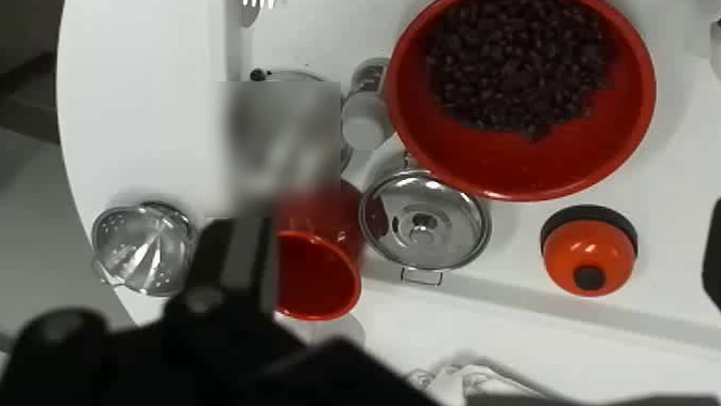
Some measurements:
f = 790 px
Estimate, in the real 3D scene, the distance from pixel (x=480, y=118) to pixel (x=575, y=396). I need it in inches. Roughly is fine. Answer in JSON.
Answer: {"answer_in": 13}
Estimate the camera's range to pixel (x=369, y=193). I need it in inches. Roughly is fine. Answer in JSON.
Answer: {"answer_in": 24}
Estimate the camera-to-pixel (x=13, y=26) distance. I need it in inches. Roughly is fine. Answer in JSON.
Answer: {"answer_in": 63}
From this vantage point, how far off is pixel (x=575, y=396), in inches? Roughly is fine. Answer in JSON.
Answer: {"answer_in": 29}
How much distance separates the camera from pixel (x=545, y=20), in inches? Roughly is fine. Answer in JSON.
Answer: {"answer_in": 20}
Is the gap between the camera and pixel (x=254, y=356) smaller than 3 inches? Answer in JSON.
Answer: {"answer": false}
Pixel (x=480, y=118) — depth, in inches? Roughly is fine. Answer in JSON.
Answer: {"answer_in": 22}
